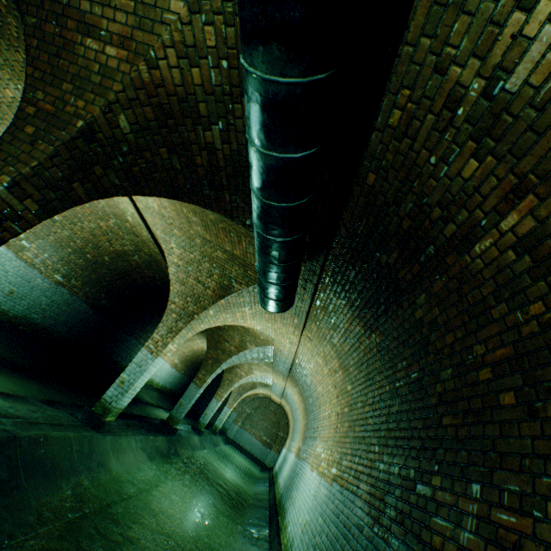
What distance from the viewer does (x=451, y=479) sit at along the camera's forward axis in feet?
6.70

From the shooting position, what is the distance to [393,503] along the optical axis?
2.68 meters

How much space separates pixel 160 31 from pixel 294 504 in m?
9.44

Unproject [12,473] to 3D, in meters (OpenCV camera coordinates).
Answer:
(-3.39, 2.55, 3.55)

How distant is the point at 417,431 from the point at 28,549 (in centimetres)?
446

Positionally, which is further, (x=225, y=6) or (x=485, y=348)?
(x=225, y=6)

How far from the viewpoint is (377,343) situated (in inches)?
159

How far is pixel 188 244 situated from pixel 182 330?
2166 millimetres

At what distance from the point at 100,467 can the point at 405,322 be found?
614 centimetres

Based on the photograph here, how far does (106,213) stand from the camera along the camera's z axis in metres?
8.04

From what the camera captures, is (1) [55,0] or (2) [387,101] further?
(1) [55,0]

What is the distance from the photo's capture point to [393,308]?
134 inches

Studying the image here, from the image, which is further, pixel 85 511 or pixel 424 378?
pixel 85 511

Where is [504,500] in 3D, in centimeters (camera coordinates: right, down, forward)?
(130, 128, 157)

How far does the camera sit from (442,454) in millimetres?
2270

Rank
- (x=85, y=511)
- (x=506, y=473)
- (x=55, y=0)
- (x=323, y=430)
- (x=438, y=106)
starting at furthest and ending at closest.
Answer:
(x=323, y=430), (x=85, y=511), (x=55, y=0), (x=438, y=106), (x=506, y=473)

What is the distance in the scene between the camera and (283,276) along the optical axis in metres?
3.59

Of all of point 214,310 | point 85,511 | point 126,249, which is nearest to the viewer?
point 85,511

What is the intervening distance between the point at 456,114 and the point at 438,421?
2496mm

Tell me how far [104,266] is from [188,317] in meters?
5.12

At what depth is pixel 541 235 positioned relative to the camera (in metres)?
1.63

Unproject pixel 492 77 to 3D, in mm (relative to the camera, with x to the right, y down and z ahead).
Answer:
(1307, -1193, 1663)

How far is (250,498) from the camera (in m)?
10.8
